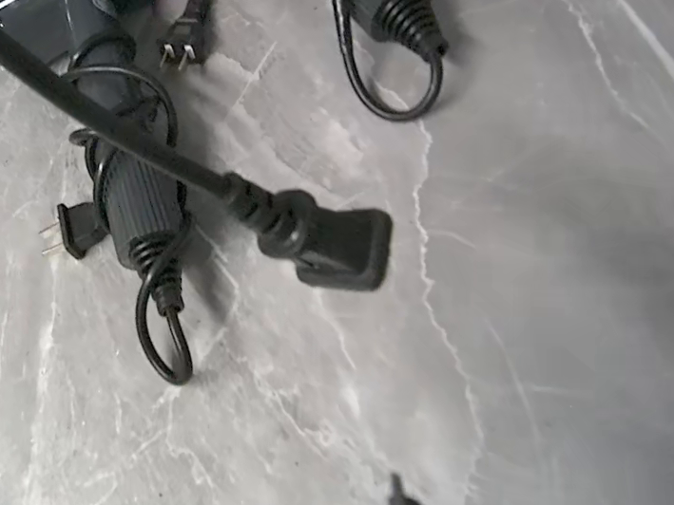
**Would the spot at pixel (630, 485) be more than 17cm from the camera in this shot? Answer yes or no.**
yes

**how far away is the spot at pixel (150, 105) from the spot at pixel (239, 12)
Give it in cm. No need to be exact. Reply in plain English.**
The distance is about 9cm.

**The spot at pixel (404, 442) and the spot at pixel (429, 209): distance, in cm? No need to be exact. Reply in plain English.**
Around 9cm, point to point.

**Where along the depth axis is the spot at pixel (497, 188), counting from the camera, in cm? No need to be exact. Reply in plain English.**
It's 29cm away.

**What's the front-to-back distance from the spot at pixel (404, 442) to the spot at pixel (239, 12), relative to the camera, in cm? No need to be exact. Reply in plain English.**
11cm farther.

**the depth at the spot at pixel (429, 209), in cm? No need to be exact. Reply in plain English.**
The spot at pixel (429, 209) sits about 29cm away.

